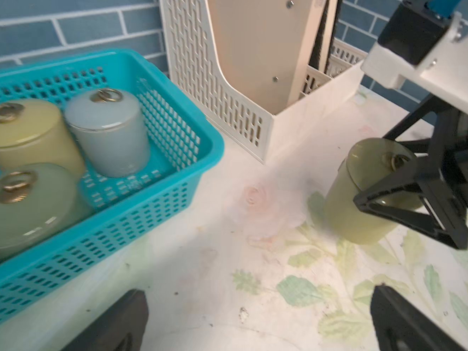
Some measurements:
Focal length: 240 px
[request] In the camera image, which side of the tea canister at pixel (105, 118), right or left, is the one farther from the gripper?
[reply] left
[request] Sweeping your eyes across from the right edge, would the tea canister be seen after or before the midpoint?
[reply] after
